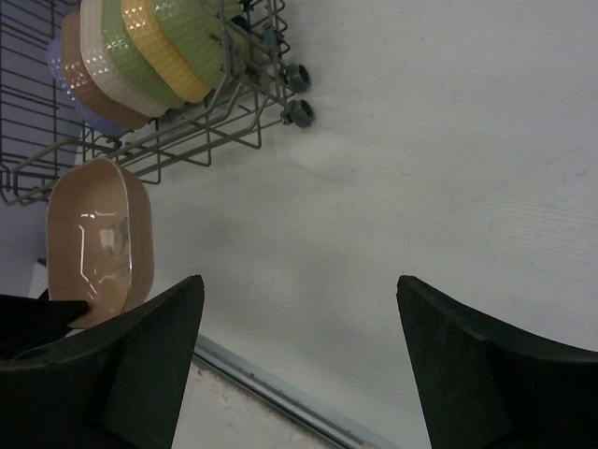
Input: How far is the surface at (418,74) from me, looking through this camera?
Output: 391 millimeters.
Input: Point to a rack, then give the depth in mm.
Output: (201,140), 551 millimeters
Input: Give the pixel coordinates of any racked plates.
Output: (140,47)
Input: Please tell me the depth of the tan plate at (98,243) as seen from the camera.
Output: 355 millimeters.
